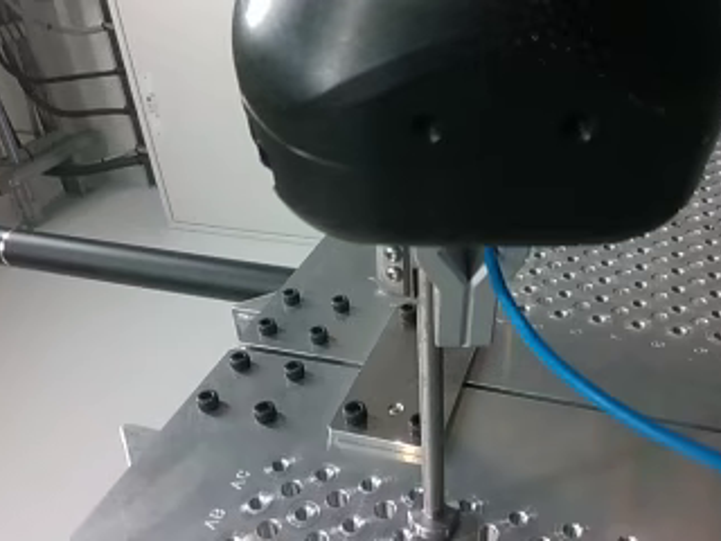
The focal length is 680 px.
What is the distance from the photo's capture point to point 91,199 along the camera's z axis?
2173 mm

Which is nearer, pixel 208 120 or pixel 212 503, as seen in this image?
pixel 212 503

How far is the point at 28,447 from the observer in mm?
1319

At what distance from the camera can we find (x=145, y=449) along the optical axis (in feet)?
0.998

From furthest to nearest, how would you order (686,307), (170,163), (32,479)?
1. (170,163)
2. (32,479)
3. (686,307)

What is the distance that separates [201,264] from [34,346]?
125.2 centimetres

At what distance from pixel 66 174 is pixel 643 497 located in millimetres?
2150

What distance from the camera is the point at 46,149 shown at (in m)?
2.042

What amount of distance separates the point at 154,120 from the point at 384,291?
1.558 m

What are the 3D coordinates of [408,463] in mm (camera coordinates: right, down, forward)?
(20, 81, 284)

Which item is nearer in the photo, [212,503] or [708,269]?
[212,503]

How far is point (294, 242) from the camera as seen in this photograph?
1852mm

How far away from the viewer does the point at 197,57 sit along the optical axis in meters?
1.659

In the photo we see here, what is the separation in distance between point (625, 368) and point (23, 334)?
1575 millimetres

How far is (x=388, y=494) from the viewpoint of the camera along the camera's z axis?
0.887 ft

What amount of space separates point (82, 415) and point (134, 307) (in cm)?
35.1

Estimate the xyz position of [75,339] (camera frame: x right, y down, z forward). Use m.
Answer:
(-0.635, 0.155, 1.585)

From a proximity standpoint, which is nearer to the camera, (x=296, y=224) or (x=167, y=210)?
(x=296, y=224)

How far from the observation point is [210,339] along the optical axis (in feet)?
5.057

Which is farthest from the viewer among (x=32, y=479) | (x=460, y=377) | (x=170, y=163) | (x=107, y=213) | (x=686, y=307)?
(x=107, y=213)

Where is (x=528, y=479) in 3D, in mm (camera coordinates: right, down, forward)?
(68, 84, 271)

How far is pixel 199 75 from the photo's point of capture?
168.5cm

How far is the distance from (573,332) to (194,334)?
130.7 cm
